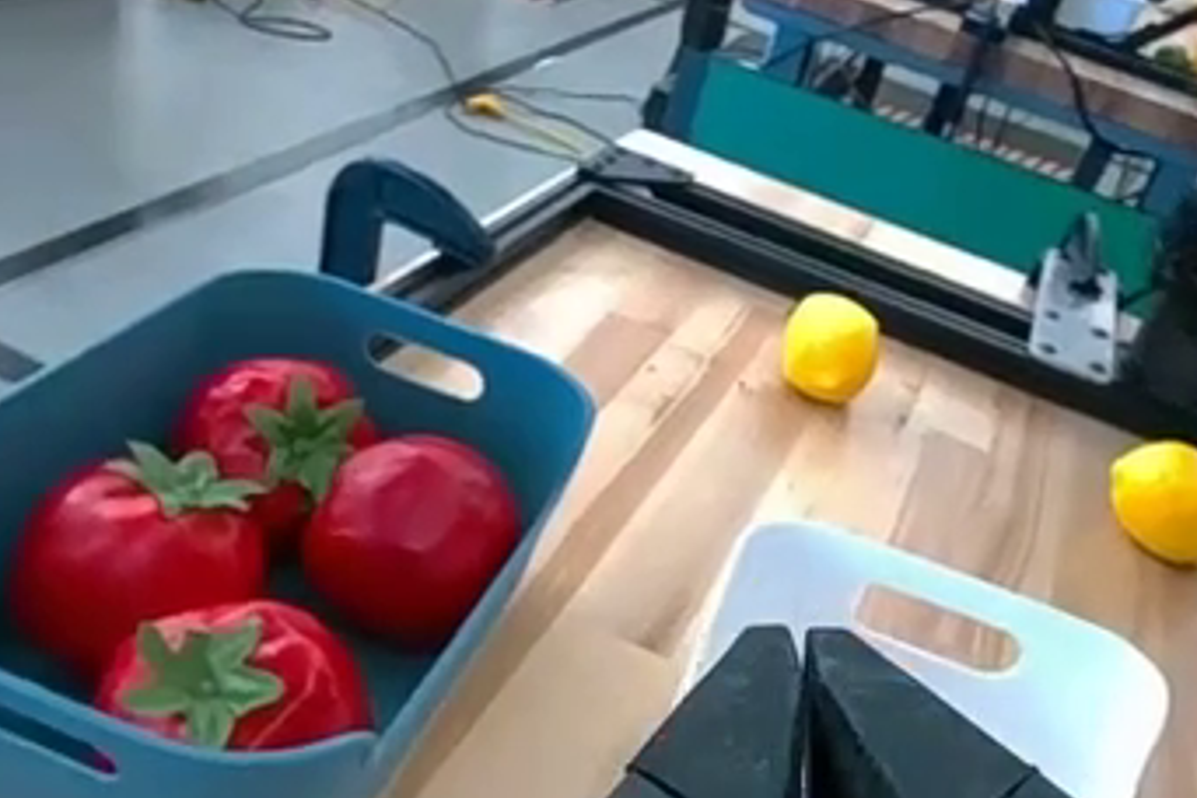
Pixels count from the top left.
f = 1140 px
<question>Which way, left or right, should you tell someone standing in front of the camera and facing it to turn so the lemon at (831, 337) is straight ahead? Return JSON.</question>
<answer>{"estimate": "left"}</answer>
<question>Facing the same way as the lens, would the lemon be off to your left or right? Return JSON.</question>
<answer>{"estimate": "right"}</answer>
